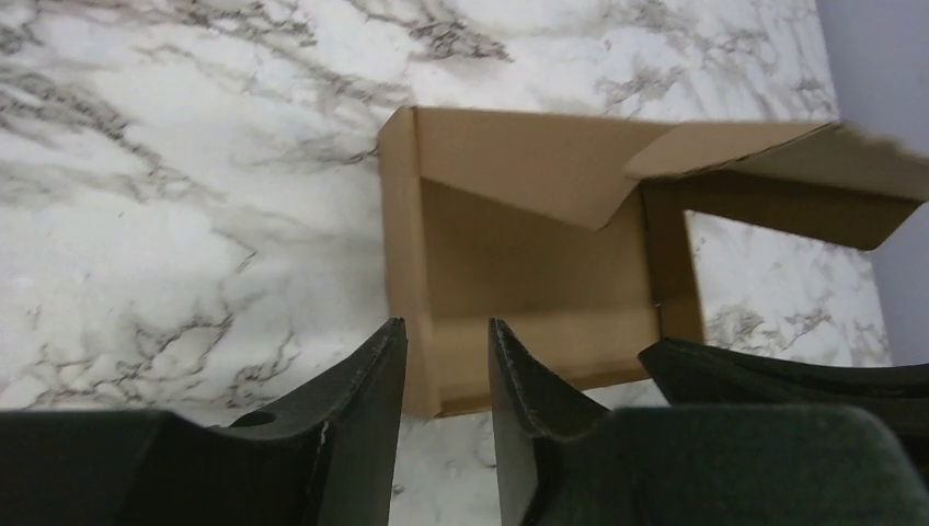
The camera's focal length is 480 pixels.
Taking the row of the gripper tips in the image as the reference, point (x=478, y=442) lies below it.
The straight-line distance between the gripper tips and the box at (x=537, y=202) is 1.9 inches.
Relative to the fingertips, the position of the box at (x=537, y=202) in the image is higher.
